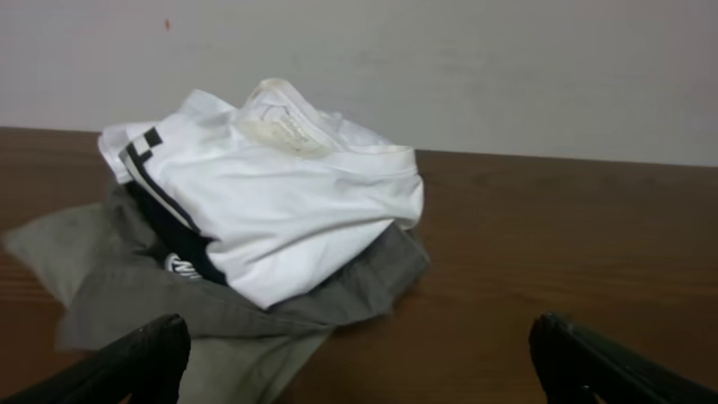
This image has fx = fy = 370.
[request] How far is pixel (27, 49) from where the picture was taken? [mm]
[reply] 500 mm
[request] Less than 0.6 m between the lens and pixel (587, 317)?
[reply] yes
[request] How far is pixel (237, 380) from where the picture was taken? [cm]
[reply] 22.9 cm
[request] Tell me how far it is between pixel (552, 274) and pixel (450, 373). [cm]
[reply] 18.5 cm
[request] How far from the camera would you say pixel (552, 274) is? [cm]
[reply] 39.0 cm
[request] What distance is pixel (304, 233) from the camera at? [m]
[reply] 0.253 m
